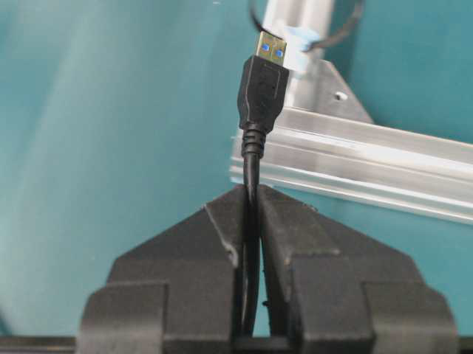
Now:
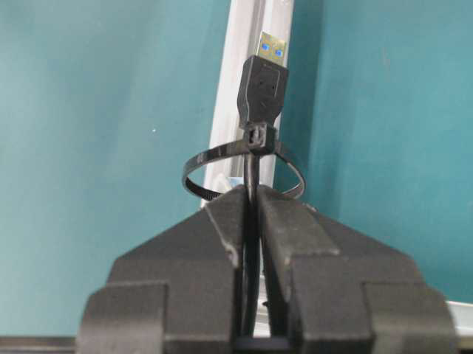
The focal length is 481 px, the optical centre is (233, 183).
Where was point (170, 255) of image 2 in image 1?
on the gripper
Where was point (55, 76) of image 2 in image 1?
out of view
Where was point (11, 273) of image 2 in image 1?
[83, 114]
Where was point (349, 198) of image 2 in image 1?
[390, 71]
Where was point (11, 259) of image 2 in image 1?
[83, 103]
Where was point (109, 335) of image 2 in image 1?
on the gripper
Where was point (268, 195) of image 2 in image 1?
on the gripper
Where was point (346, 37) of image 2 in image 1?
out of view
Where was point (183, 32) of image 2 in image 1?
out of view
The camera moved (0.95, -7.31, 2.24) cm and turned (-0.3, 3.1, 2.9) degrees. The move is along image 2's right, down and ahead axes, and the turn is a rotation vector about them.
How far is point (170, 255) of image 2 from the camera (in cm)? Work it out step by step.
In image 1: it moves with the camera, so can't triangulate
Depth ~ 9.6 cm
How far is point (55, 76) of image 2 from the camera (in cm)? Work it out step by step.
In image 1: out of view, so can't triangulate
Depth ~ 24.5 cm
